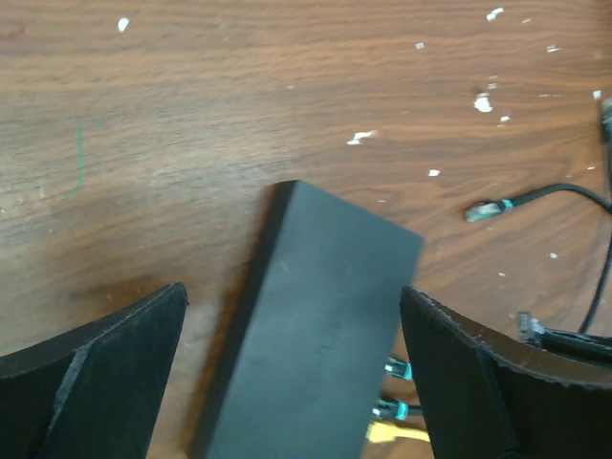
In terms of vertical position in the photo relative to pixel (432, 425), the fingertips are further up.
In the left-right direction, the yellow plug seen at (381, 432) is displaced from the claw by 0.05 m to the right.
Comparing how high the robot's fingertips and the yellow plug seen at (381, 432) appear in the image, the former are higher.
